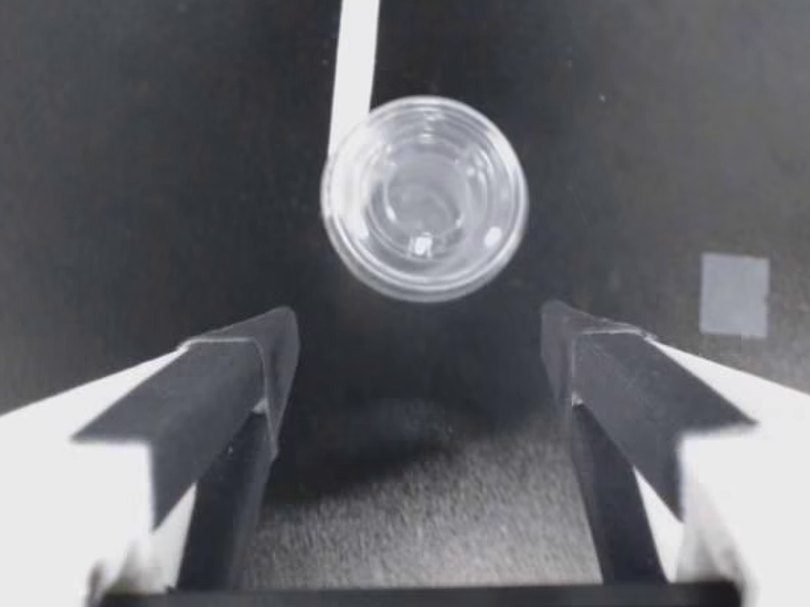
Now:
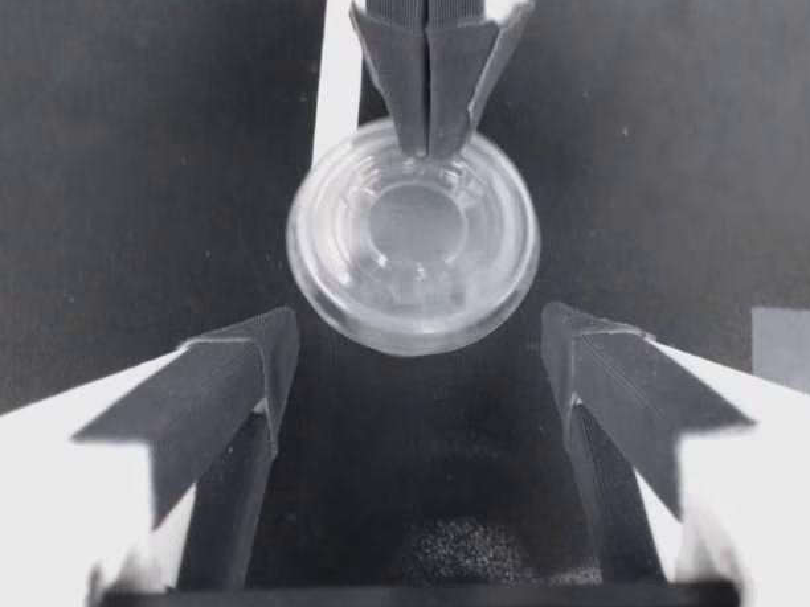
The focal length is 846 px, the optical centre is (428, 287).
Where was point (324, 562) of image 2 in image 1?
[339, 457]
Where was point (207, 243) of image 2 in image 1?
[240, 188]
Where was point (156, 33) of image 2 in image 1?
[194, 0]
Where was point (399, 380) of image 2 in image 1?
[402, 308]
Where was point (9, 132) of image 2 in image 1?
[67, 87]
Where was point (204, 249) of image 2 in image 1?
[237, 193]
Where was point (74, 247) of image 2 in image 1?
[126, 190]
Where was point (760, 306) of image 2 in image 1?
[709, 251]
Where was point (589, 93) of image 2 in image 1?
[572, 63]
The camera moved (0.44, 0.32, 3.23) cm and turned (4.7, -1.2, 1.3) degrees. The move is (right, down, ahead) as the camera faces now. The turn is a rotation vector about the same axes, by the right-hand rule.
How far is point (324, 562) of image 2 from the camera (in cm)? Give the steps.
Match in image 1: (339, 457)
Lens distortion: small
Without the rotation = (339, 457) rotated by (-4.7, 1.2, -1.3) degrees = (360, 532)
Shift in x = 360 - 324 = 36 px
Pixels from centre = 360 - 428 = -68 px
Depth = (focal length · move right - pixels from centre · move ahead) / shift = (846 · 0.44 - (-68) · 3.23) / 36 = (372.24 - (-219.64)) / 36 = 591.88 / 36 = 16.4 cm
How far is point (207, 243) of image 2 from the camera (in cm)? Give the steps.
Match in image 1: (240, 188)
Lens distortion: small
Without the rotation = (240, 188) rotated by (-4.7, 1.2, -1.3) degrees = (258, 262)
Shift in x = 258 - 207 = 51 px
Pixels from centre = 258 - 428 = -170 px
Depth = (focal length · move right - pixels from centre · move ahead) / shift = (846 · 0.44 - (-170) · 3.23) / 51 = (372.24 - (-549.1)) / 51 = 921.34 / 51 = 18.1 cm
